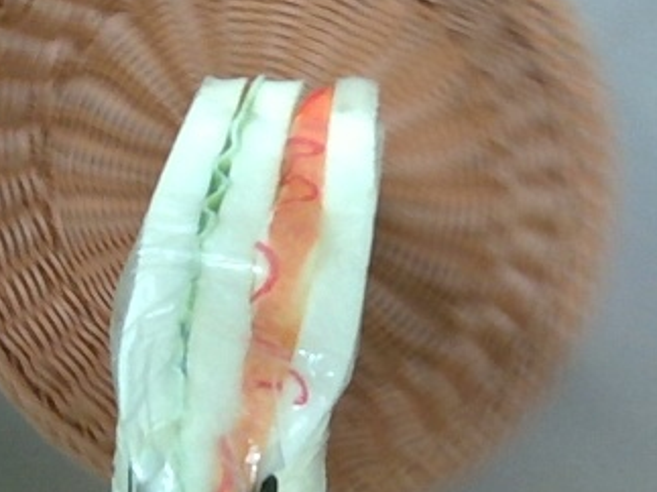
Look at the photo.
Query: Which one's further back, the surface at (501, 395) or the surface at (302, 464)?
Result: The surface at (501, 395)
Query: Which one's further back, the surface at (472, 429) or the surface at (531, 419)?
Result: The surface at (531, 419)
Query: At what distance from the camera does the surface at (499, 393) appear?
Result: 33.1 cm
